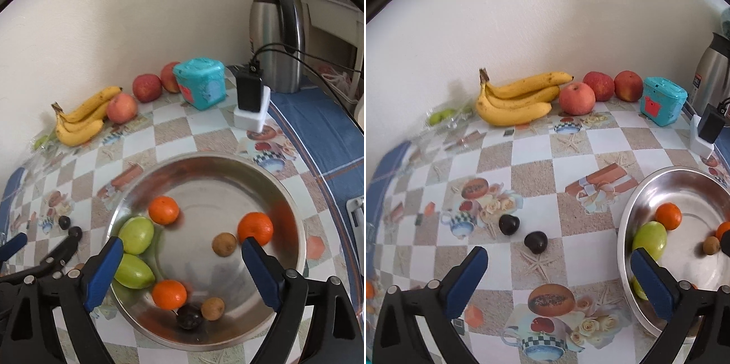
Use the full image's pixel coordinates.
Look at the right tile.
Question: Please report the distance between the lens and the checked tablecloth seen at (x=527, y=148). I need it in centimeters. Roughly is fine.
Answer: about 29 cm

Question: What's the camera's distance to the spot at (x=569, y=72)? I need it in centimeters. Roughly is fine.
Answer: about 38 cm

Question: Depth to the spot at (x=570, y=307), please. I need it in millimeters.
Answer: about 151 mm

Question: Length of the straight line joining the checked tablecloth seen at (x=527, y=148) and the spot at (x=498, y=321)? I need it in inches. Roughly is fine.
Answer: about 10 in

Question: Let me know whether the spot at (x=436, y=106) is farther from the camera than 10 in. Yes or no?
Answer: yes

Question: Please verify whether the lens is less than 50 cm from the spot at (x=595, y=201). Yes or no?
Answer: yes

